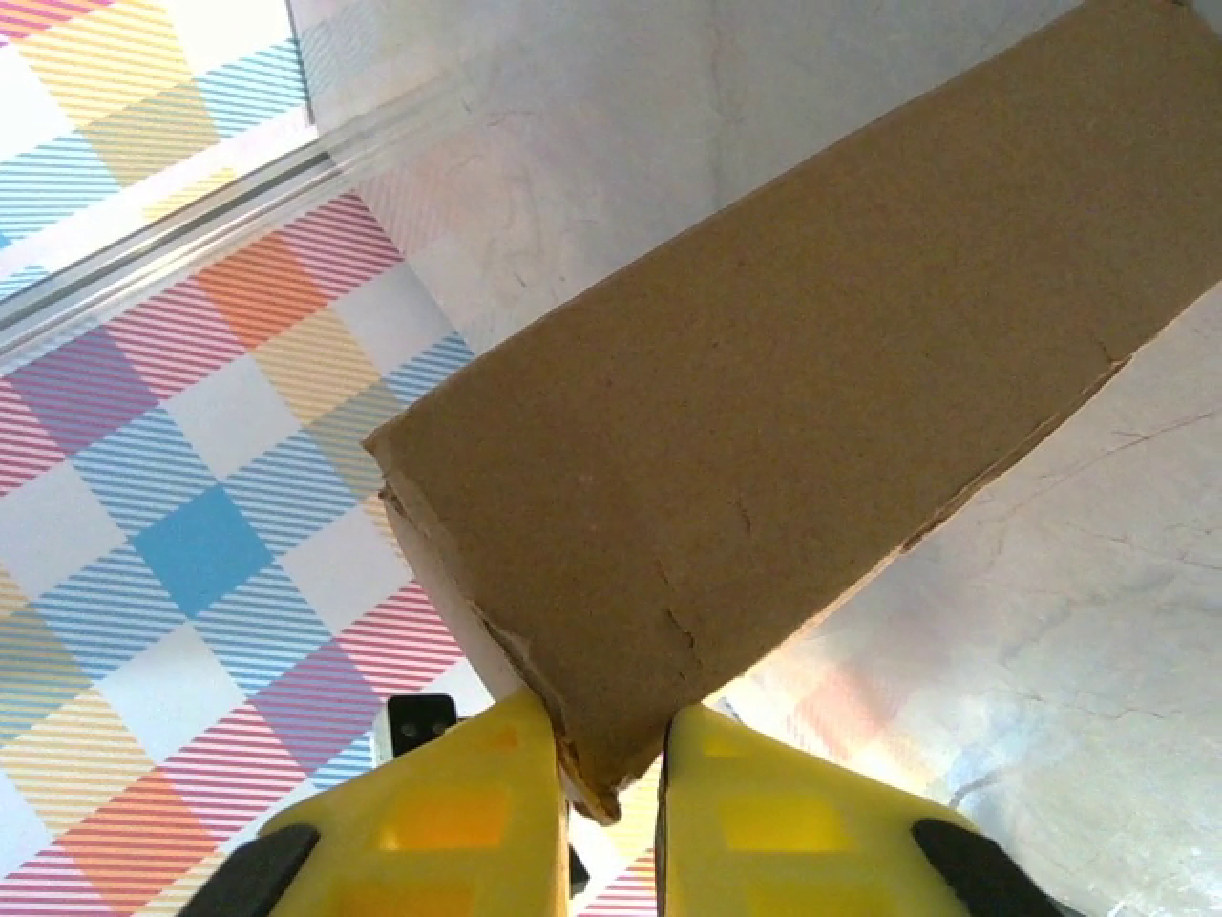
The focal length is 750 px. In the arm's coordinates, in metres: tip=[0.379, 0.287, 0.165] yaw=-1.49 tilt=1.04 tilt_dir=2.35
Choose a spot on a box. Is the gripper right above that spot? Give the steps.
Box: at (823, 381)
Spot straight below the gripper: (614, 744)
Gap right in the picture ~ -0.018 m (measured in the arm's xy plane; from this camera angle, the point appears right of the landing spot)
Gap up in the picture ~ 0.012 m
Picture right, in the arm's axes = (cos(yaw), sin(yaw)) = (cos(-1.49), sin(-1.49)) = (0.081, -0.997)
Picture up, in the arm's axes = (-sin(yaw), cos(yaw)) = (0.997, 0.081)
Move = gap right * picture right + gap up * picture up = -0.018 * (0.081, -0.997) + 0.012 * (0.997, 0.081) = (0.011, 0.019) m
New position = tip + move = (0.379, 0.287) + (0.011, 0.019) = (0.390, 0.306) m
Length of the move = sqrt(0.011**2 + 0.019**2) = 0.022 m
Lined up (within 0.02 m)? 0.022 >= 0.02, so no
